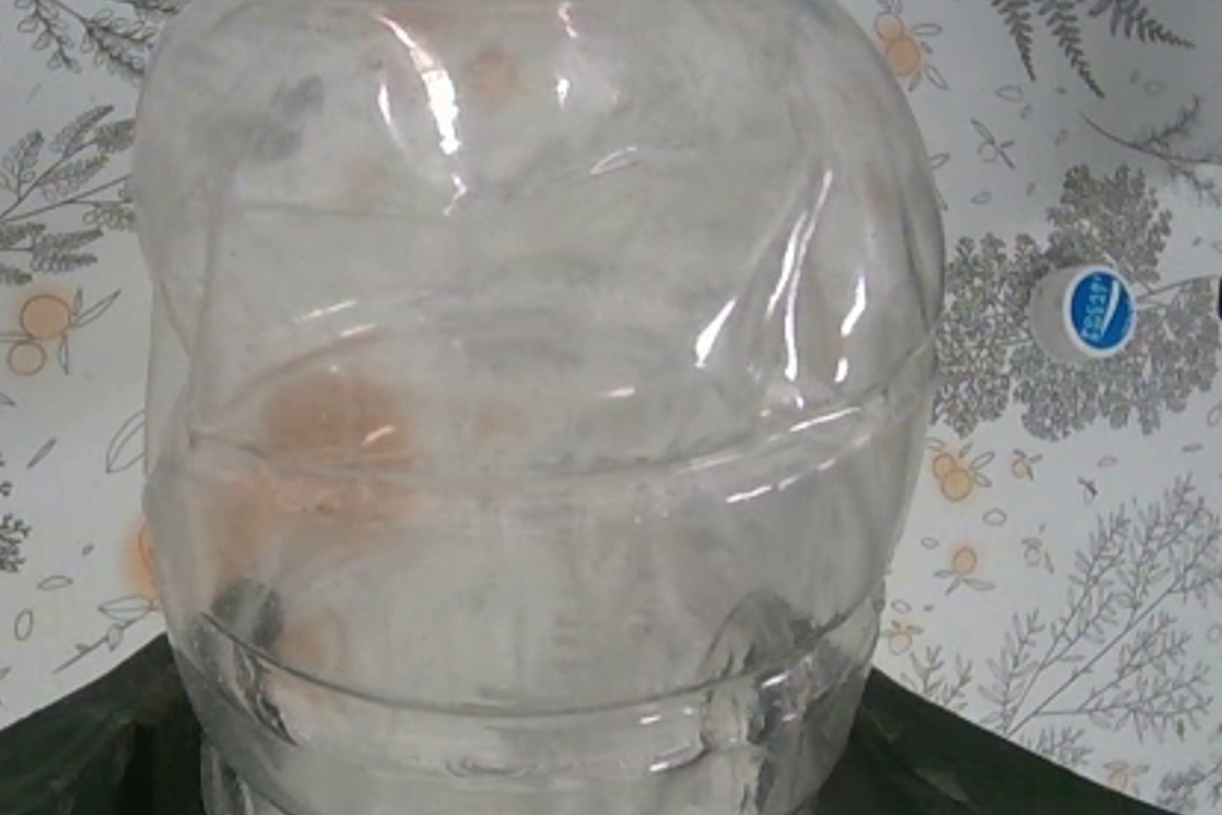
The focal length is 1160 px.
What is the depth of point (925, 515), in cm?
35.7
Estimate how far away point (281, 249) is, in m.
0.31
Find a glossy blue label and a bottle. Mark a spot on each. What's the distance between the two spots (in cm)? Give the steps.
Glossy blue label: at (1105, 305), depth ≈ 36.3 cm
Bottle: at (541, 205), depth ≈ 33.1 cm
Difference across the image ≈ 18.1 cm
Depth difference = 36.3 - 33.1 = 3.2 cm
Total distance = √(difference across the image² + depth difference²) = √(18.1² + 3.2²) = 18.4 cm
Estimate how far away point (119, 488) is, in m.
0.29
